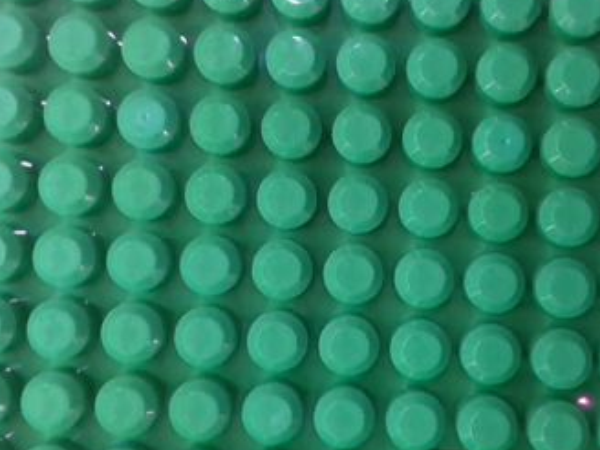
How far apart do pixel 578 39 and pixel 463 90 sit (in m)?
0.057

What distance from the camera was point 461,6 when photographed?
0.371 meters

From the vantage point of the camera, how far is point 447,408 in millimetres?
369

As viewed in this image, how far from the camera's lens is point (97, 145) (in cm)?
38.1

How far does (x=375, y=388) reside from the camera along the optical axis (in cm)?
37.1

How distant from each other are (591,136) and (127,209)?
0.211m

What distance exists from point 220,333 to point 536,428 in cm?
14.6

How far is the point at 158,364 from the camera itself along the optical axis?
37.6 cm

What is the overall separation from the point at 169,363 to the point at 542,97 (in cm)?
20.9

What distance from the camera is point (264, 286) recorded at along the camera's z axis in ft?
1.211

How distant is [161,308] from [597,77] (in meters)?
0.223

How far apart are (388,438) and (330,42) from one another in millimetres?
182

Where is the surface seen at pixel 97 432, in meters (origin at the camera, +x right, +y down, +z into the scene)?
(-0.090, 0.093, 0.375)

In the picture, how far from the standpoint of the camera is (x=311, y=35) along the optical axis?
14.83 inches

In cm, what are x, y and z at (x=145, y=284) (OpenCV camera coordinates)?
(-6.8, 2.6, 37.2)

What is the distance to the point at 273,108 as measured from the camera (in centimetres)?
37.4

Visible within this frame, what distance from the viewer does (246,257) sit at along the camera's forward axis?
37.8 centimetres

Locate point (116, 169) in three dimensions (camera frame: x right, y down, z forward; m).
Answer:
(-0.083, -0.025, 0.383)
